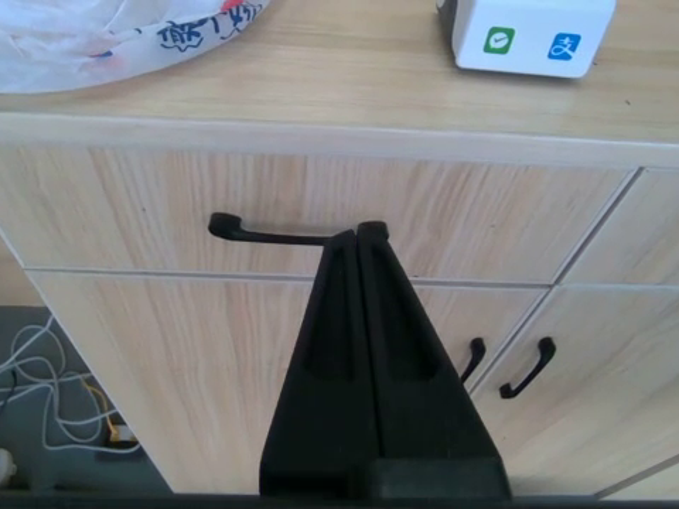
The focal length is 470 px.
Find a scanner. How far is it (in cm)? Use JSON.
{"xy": [532, 33], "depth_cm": 30.4}
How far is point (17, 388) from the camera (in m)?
1.119
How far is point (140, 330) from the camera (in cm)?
43.8
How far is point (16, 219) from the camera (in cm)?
32.0
